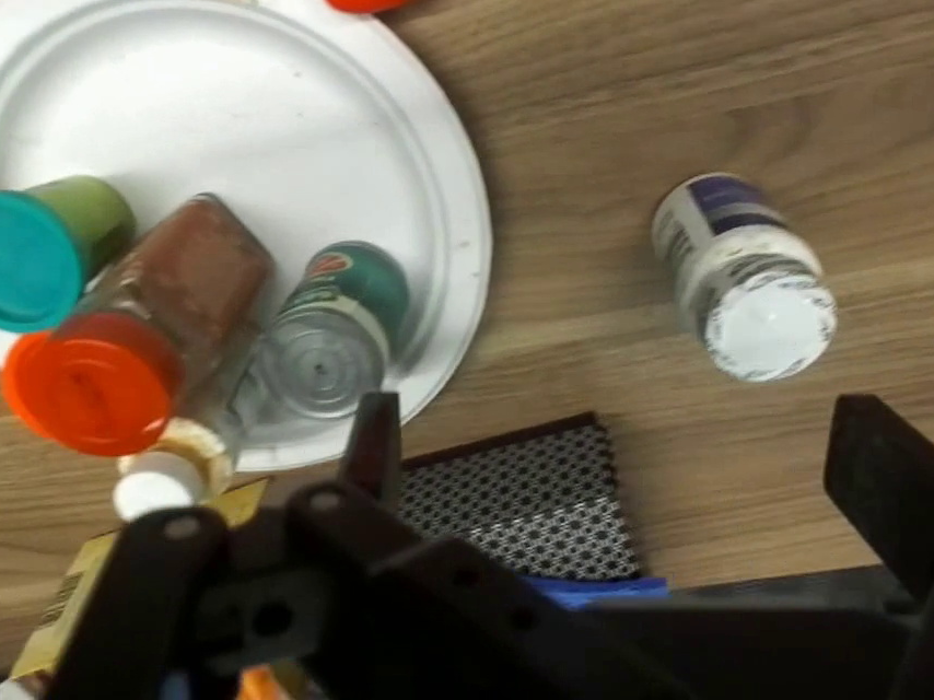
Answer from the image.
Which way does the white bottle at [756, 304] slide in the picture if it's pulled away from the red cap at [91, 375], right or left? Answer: right
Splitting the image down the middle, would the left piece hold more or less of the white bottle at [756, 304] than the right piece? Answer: less
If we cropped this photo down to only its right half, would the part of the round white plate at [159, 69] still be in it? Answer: no
